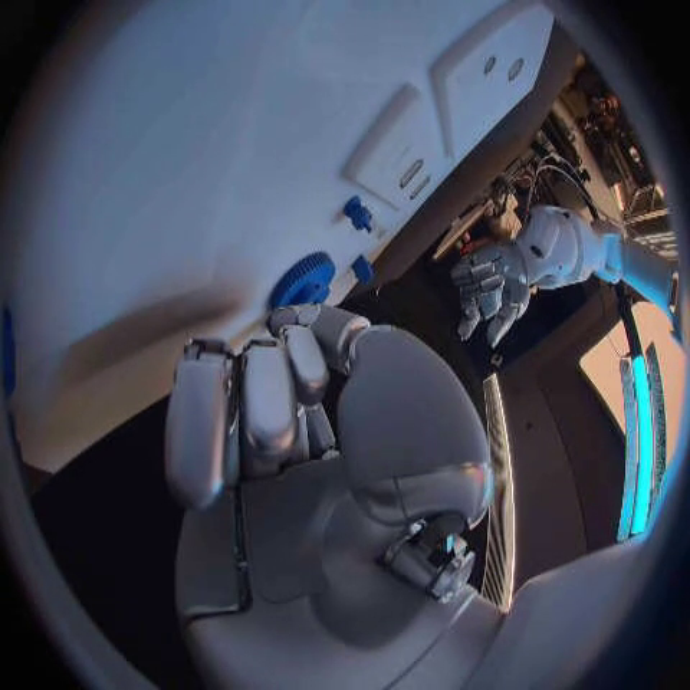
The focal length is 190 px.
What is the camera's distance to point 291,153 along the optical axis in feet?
0.199

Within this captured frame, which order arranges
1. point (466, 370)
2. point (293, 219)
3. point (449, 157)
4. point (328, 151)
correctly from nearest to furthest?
point (328, 151)
point (293, 219)
point (449, 157)
point (466, 370)

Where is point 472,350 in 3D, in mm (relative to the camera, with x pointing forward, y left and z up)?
(2306, -1827, -67)

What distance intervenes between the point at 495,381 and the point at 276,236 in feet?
10.079

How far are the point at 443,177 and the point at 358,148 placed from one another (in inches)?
6.05

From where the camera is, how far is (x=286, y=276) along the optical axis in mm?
133

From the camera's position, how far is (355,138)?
0.240 ft

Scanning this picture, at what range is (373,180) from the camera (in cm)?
10.0

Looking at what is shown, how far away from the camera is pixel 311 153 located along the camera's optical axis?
0.067m

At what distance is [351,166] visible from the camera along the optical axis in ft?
0.281

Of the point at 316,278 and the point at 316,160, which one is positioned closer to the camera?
the point at 316,160

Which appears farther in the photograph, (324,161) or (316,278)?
(316,278)

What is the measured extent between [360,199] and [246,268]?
0.275 ft

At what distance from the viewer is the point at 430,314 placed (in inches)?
69.66

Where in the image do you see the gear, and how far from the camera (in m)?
(305, 281), 0.137 m

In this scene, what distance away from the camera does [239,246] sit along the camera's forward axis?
0.267 ft

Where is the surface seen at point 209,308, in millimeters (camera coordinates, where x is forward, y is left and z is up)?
(97, 77, 17)

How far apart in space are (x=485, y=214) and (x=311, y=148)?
1.696 metres
